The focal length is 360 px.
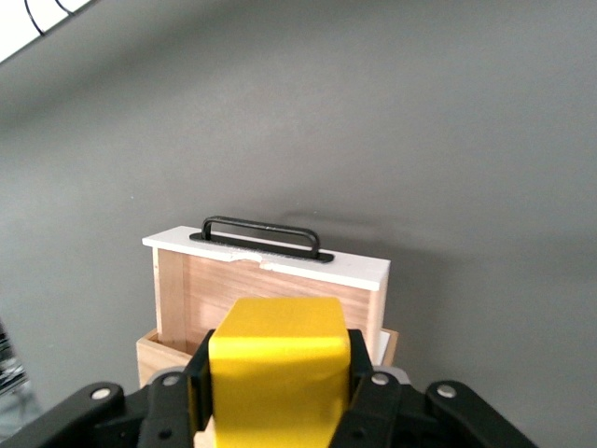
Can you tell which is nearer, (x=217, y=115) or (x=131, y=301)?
(x=217, y=115)

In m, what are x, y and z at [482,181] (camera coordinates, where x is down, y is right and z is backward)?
(-0.058, 0.242, -0.477)

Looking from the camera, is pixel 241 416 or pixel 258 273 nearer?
pixel 241 416

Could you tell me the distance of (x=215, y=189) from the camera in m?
0.624

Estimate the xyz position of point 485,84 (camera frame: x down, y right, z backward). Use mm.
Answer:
(-176, 231, -447)

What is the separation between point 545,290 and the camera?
0.485m

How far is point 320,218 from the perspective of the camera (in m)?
0.572

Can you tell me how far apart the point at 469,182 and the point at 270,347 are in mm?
443

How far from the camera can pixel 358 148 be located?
1.713 feet

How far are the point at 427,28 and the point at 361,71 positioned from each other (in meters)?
0.095

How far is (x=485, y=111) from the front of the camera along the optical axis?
1.492ft

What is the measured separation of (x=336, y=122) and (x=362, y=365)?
17.51 inches

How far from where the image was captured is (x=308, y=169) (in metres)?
0.557

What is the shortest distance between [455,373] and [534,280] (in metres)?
0.189

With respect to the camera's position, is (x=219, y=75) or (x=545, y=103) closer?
(x=545, y=103)

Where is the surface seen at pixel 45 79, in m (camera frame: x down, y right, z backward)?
(-0.281, -0.493, -0.689)

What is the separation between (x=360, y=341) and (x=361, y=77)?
1.426 feet

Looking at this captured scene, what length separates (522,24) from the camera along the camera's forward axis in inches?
16.49

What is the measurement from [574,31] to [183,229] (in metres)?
0.557

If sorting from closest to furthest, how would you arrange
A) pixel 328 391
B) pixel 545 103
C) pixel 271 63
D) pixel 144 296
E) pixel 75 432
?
pixel 75 432, pixel 328 391, pixel 545 103, pixel 271 63, pixel 144 296

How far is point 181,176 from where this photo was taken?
641mm

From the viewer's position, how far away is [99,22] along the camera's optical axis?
2.009 ft

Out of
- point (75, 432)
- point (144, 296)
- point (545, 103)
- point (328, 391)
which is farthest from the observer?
point (144, 296)
